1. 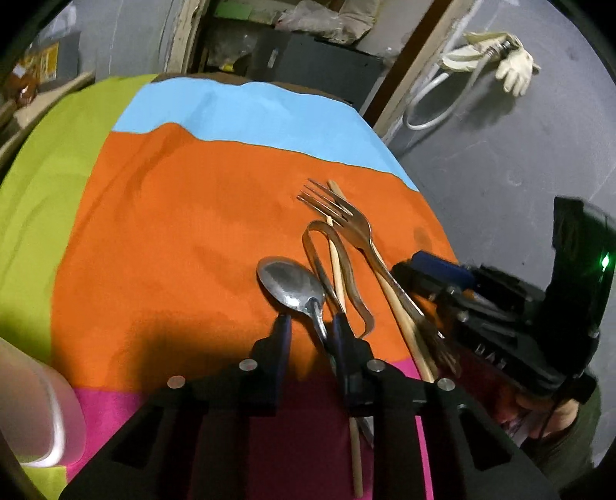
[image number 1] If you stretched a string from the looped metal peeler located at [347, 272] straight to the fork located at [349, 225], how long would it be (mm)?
The distance of the looped metal peeler located at [347, 272] from the fork located at [349, 225] is about 46 mm.
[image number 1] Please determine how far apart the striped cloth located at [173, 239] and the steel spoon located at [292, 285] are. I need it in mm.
A straight line from the striped cloth located at [173, 239] to the steel spoon located at [292, 285] would be 73 mm long.
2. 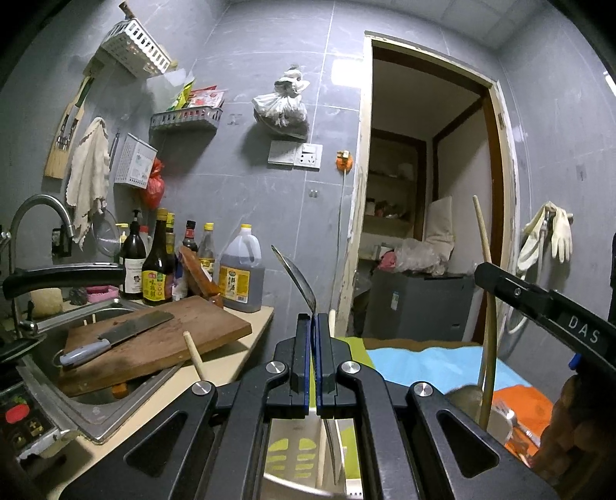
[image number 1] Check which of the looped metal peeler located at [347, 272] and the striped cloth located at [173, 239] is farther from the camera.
Of the looped metal peeler located at [347, 272] and the striped cloth located at [173, 239], the more distant from the viewpoint is the looped metal peeler.
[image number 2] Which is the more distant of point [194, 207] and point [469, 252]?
Measured from the camera, the farther of point [194, 207] and point [469, 252] is point [469, 252].
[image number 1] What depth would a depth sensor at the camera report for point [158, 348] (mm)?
The camera sees point [158, 348] at a depth of 88 mm.
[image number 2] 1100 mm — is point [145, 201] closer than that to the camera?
Yes.
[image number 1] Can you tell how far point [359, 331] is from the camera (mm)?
The depth of point [359, 331] is 134 mm.
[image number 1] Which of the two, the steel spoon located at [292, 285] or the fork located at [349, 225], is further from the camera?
As for the steel spoon located at [292, 285] and the fork located at [349, 225], the farther away is the fork.
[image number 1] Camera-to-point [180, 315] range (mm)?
The distance from the camera to point [180, 315] is 100 mm.
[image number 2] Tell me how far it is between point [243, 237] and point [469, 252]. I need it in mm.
Taking depth into account, point [243, 237] and point [469, 252] are 1340 mm apart.
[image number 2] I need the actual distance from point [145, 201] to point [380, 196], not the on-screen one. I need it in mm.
Taking depth into account, point [145, 201] and point [380, 196] are 1863 mm apart.
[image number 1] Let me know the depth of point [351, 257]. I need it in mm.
Point [351, 257] sits 167 mm from the camera.
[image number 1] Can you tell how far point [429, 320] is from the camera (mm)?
From the lens, point [429, 320] is about 157 mm away.
